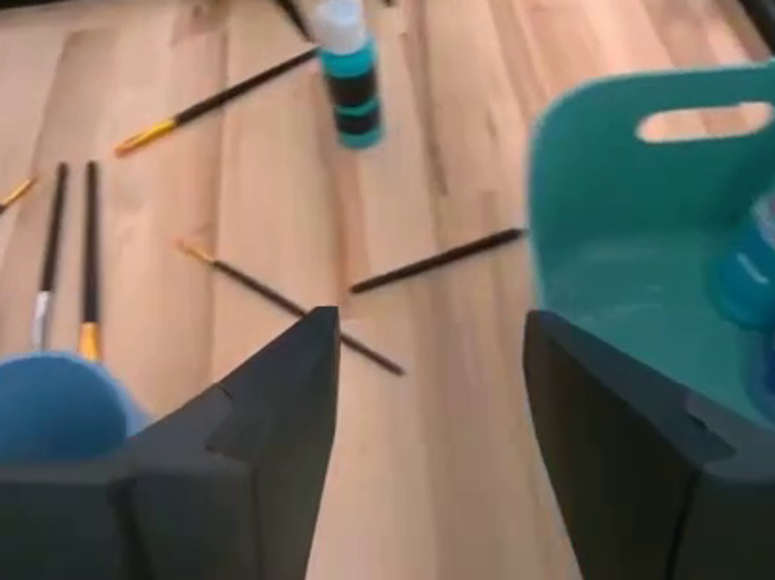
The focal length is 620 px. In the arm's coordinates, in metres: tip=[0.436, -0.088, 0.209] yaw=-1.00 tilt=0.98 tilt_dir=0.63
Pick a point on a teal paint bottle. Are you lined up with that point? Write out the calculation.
Teal paint bottle: at (345, 43)
Going straight down, the gripper lands at: (443, 553)
Gap right in the image ~ -0.042 m
Gap up in the image ~ 0.241 m
Image right, in the arm's axes = (cos(yaw), sin(yaw)) = (cos(-1.00), sin(-1.00)) = (0.540, -0.841)
Image up, in the arm's axes = (-sin(yaw), cos(yaw)) = (0.841, 0.540)
Move = gap right * image right + gap up * image up = -0.042 * (0.540, -0.841) + 0.241 * (0.841, 0.540) = (0.180, 0.165) m
Target = tip + move = (0.436, -0.088) + (0.180, 0.165) = (0.616, 0.077) m
Distance to move = sqrt(0.180**2 + 0.165**2) = 0.244 m
Lined up (within 0.02 m)? 0.244 >= 0.02, so no
